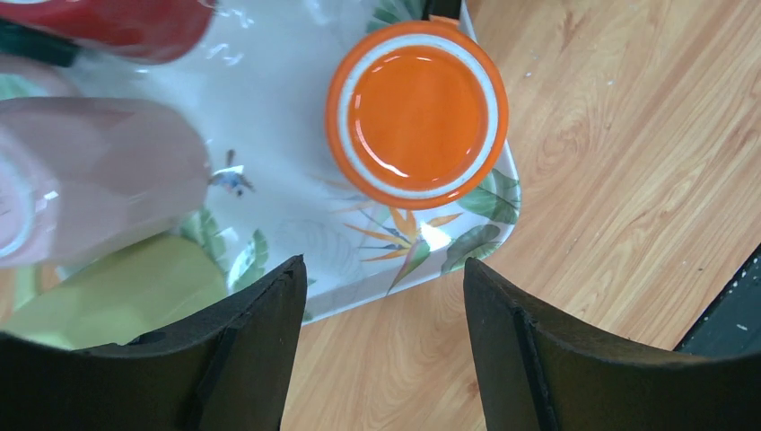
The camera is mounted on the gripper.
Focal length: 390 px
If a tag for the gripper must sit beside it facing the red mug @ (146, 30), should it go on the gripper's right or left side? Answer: left
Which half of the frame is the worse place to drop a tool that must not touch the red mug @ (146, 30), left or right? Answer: left
